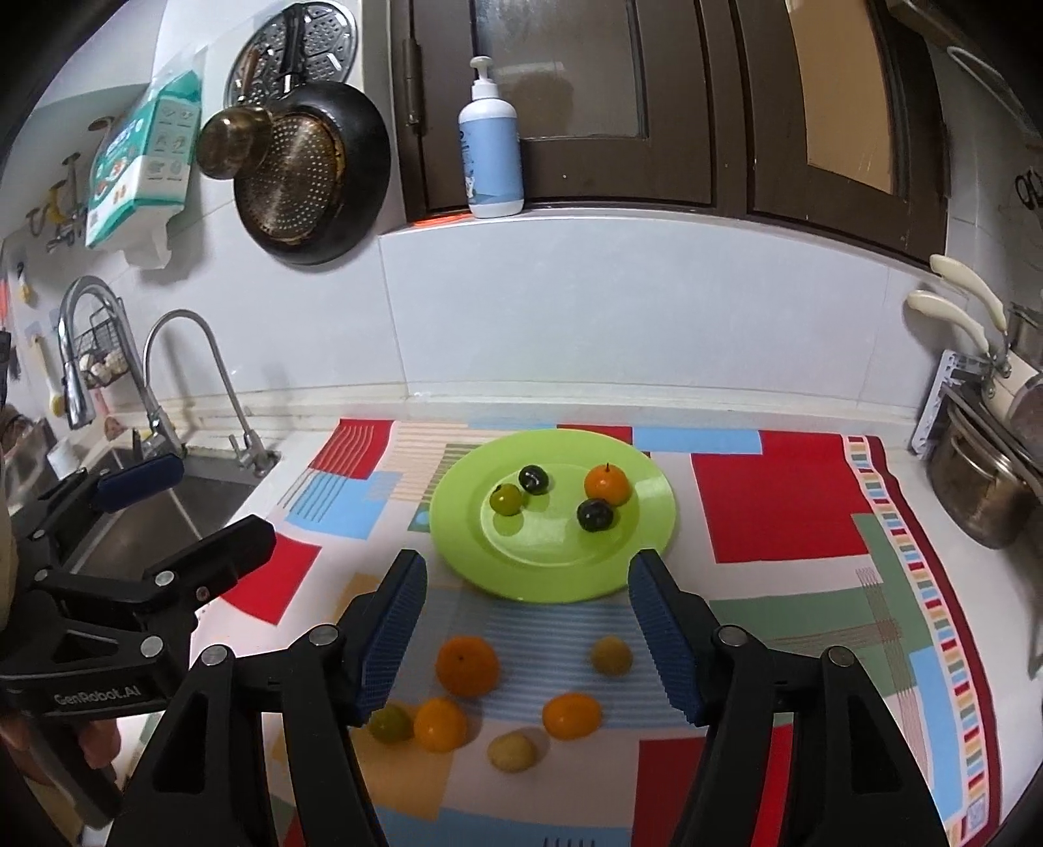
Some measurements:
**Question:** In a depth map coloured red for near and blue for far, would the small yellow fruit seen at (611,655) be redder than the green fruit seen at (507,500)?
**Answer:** yes

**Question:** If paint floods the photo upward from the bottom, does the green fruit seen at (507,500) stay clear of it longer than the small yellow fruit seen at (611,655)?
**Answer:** yes

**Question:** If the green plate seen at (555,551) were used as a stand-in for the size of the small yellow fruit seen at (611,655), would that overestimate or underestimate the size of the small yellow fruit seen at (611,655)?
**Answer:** overestimate

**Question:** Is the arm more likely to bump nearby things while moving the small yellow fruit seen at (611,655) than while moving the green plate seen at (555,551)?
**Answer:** no

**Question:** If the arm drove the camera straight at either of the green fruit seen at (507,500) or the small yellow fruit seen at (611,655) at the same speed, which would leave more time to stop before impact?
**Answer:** the green fruit

